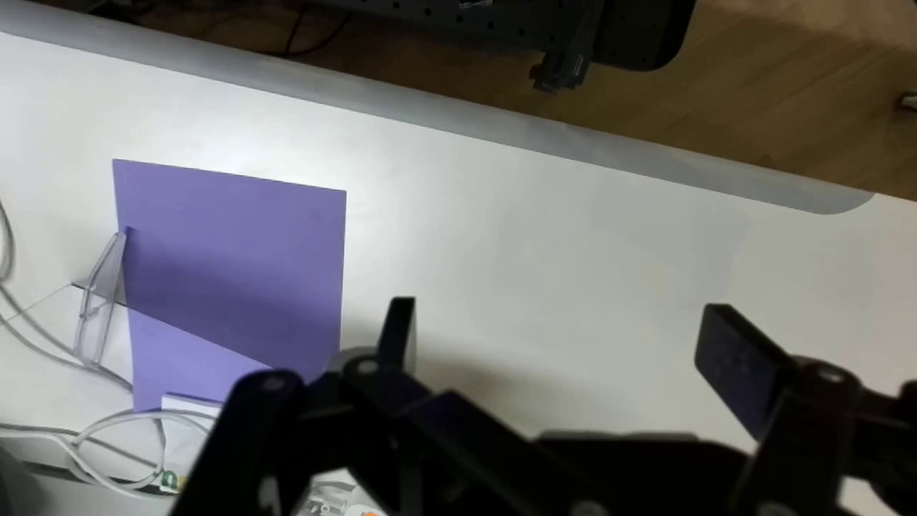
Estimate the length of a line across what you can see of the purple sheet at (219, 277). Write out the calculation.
True size ≈ 26.5 cm
Opposite edges: (124, 285), (343, 268)
Apparent size = √((343 − 124)² + (285 − 268)²) = 220 px
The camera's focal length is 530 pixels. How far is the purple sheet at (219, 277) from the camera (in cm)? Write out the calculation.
Distance from the camera = focal length × true size ÷ apparent size = 530 × 26.5 ÷ 220 = 63.8 cm
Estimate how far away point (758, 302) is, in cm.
61.7
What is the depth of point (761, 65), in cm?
143.5
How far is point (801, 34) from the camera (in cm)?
140.5
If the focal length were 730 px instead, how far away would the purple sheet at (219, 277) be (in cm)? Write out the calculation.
Distance from the camera = focal length × true size ÷ apparent size = 730 × 26.5 ÷ 220 = 87.9 cm
